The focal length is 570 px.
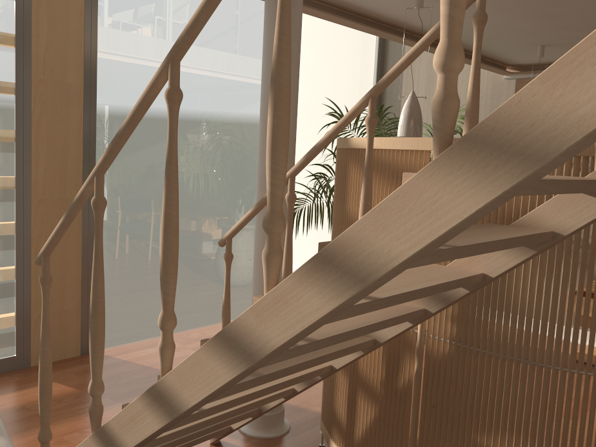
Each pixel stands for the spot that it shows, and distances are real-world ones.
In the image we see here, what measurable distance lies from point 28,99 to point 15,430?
2050 millimetres

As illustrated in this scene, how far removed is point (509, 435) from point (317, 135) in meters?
4.13

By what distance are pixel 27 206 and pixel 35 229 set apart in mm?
169

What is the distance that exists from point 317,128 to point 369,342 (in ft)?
12.6

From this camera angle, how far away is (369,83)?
20.8ft

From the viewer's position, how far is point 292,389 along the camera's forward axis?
2584mm

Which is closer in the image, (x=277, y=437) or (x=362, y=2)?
(x=277, y=437)

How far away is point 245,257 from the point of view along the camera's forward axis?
5308 mm

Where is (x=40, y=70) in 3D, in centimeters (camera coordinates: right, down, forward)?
(-171, -101, 374)

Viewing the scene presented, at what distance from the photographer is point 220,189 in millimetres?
4997

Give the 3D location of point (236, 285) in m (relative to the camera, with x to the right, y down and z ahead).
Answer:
(-0.57, 0.57, 5.27)

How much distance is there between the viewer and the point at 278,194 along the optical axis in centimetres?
131

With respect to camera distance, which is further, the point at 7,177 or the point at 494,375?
the point at 7,177

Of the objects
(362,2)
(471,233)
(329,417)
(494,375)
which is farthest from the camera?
(362,2)

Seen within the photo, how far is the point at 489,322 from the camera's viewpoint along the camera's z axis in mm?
2112

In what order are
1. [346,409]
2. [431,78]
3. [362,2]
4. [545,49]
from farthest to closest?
[431,78] → [545,49] → [362,2] → [346,409]

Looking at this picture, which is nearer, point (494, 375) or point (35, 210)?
point (494, 375)

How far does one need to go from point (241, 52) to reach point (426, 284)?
12.4ft

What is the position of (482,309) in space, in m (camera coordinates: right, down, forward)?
(0.69, 0.32, 2.14)

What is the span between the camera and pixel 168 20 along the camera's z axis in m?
4.41

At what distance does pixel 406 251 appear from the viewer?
41.5 inches

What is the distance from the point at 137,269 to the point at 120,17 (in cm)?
190

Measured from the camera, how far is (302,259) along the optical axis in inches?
232
